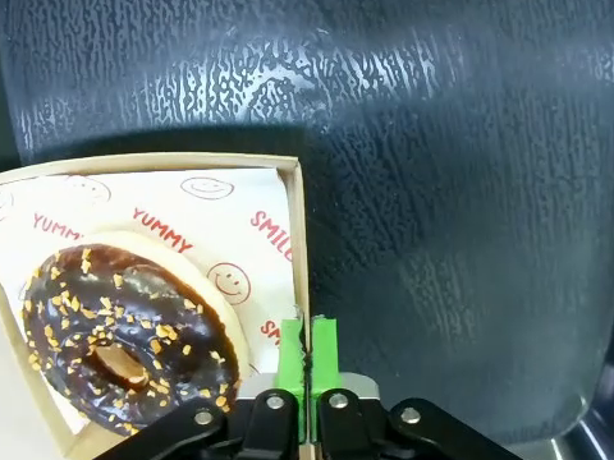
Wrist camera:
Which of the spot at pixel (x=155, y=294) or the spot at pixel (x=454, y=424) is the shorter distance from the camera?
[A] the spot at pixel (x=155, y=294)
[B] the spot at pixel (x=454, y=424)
B
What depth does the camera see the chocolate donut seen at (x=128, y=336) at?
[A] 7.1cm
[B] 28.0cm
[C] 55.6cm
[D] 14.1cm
D
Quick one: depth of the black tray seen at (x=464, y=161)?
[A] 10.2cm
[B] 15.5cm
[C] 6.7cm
B
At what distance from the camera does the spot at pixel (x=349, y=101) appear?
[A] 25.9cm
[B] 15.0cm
B
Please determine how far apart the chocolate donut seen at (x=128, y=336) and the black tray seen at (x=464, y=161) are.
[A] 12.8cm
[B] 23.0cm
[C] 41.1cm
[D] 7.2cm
A
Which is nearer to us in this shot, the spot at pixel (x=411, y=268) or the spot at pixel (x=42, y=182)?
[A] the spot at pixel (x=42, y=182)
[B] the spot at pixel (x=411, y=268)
A
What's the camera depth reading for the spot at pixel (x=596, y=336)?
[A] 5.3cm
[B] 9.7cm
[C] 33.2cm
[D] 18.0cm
D
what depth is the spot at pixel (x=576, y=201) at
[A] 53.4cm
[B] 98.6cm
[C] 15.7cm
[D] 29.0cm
C
